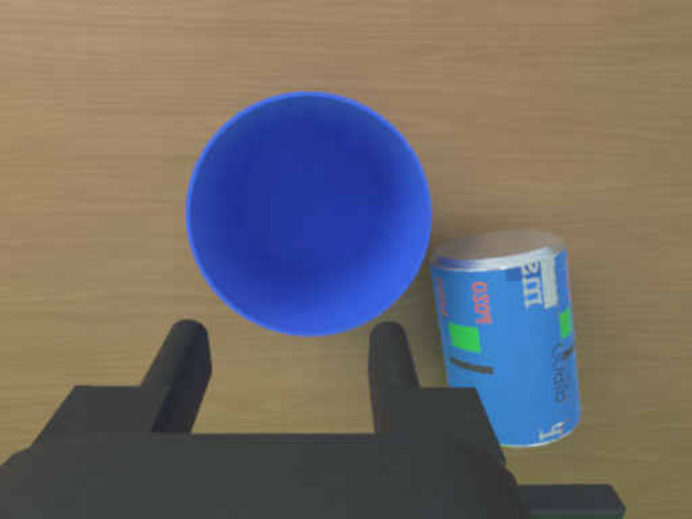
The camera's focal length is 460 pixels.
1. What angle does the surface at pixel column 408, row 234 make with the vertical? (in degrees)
4
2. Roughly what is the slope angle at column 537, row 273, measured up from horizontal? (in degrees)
11
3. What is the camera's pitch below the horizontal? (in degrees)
78
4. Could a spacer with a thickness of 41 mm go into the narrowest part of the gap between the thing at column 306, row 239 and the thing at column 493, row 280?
no
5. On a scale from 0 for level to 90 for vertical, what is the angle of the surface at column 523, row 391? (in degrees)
11
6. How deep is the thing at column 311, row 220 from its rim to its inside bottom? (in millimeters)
80
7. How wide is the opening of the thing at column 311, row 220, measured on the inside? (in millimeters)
106
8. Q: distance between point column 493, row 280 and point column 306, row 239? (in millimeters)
117
